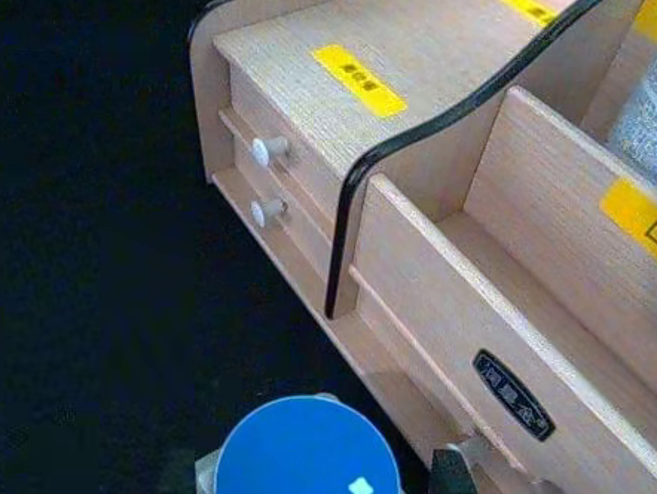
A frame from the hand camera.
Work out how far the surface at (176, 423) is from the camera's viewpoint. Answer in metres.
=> 0.226
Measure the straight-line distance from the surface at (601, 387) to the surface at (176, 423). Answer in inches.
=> 6.2
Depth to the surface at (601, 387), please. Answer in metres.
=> 0.205
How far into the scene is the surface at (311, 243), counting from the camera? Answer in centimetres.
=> 26.4
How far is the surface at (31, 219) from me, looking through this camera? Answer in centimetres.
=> 28.6
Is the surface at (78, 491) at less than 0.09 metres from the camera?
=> no
